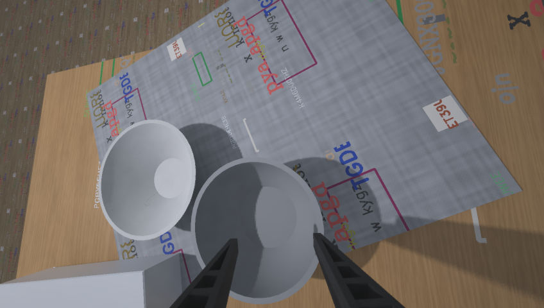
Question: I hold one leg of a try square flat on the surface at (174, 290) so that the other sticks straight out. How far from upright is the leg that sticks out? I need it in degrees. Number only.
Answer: 90

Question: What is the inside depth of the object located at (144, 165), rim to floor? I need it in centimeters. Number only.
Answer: 2.9

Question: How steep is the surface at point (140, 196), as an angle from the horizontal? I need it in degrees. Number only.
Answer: 45

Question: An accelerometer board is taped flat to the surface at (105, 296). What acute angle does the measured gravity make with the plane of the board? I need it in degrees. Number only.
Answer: 90

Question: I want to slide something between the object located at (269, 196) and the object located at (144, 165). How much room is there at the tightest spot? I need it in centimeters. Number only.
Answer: 1.0

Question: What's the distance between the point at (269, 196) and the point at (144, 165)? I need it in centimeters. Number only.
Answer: 12.6

